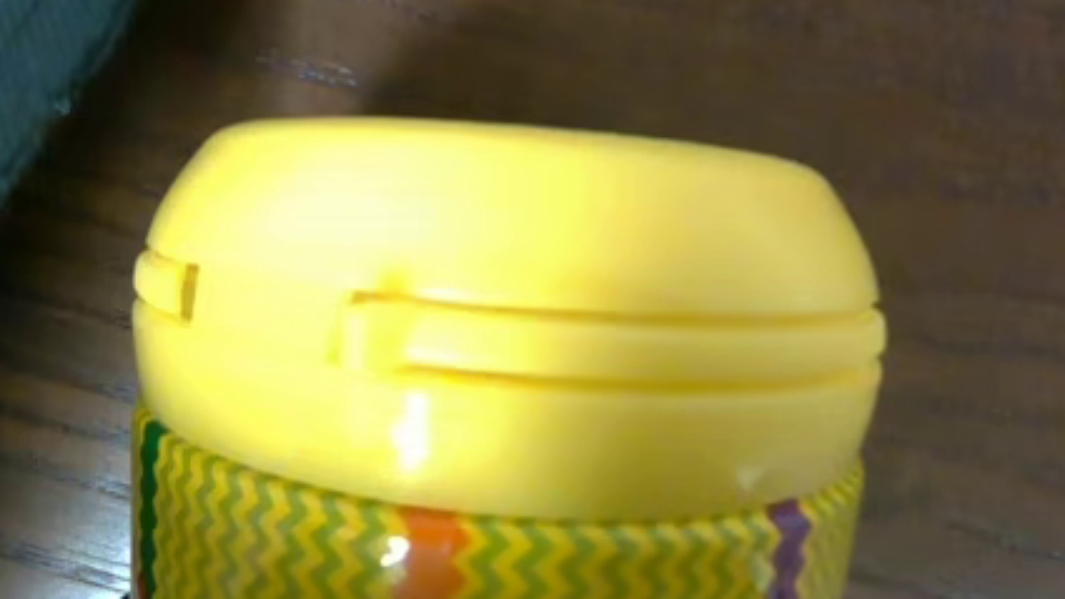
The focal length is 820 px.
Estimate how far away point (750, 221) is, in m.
0.06
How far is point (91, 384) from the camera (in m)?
0.10
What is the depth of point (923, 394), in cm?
10.5
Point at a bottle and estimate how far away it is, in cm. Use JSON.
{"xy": [509, 339], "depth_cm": 5.5}
